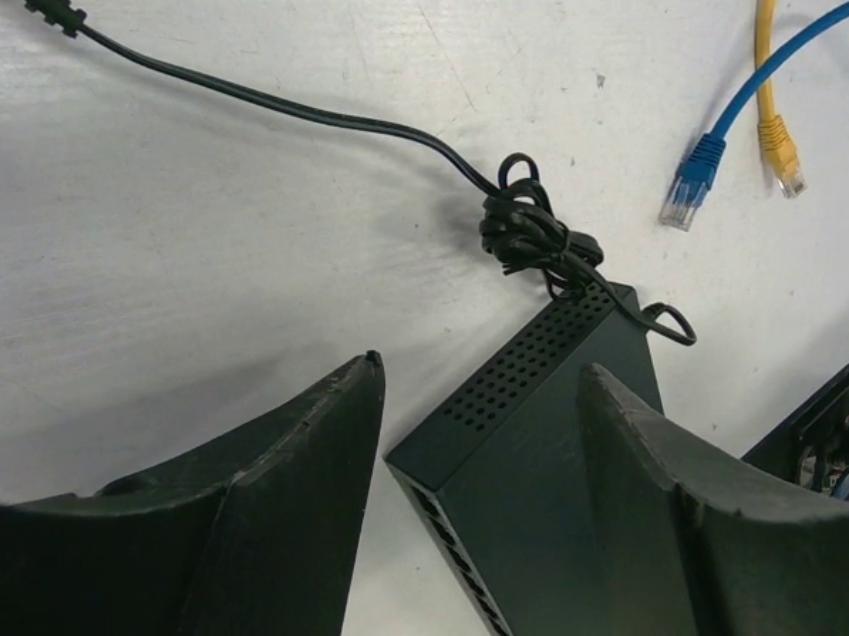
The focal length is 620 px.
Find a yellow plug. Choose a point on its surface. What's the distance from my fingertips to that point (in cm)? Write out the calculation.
Where the fingertips would meet: pixel (477, 372), depth: about 14.9 cm
Yellow plug: pixel (780, 155), depth: about 31.0 cm
Forward = object depth - fingertip depth = 31.0 - 14.9 = 16.1 cm
Right of the fingertips: about 14.7 cm
Down from the fingertips: about -9.1 cm
Distance = sqrt(forward^2 + right^2 + down^2) = sqrt(16.1^2 + 14.7^2 + (-9.1)^2) = 23.6 cm
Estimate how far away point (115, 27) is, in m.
0.118
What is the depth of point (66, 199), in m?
0.118
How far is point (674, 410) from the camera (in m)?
0.307
